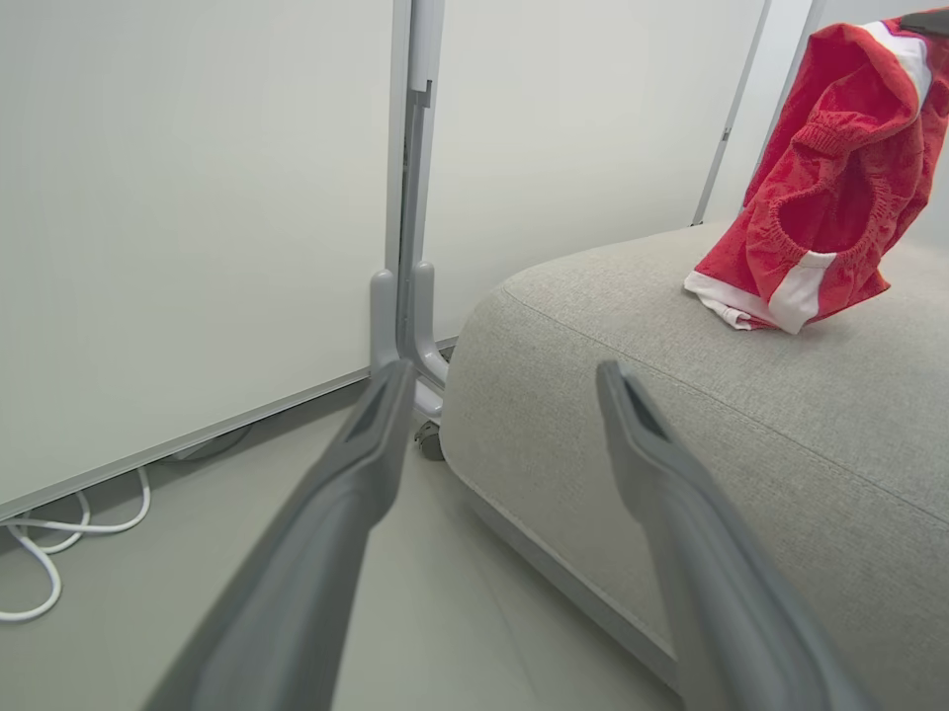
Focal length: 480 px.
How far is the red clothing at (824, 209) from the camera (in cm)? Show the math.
Physical size ≈ 23.4 cm
Opposite edges: (764, 326), (915, 34)
Size in the image = √((915 − 764)² + (326 − 34)²) = 329 px
Distance = focal length × physical size / size in the image = 480 × 23.4 / 329 = 34.1 cm
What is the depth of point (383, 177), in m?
0.643
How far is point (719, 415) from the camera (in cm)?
34.2
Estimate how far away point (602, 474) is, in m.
0.395
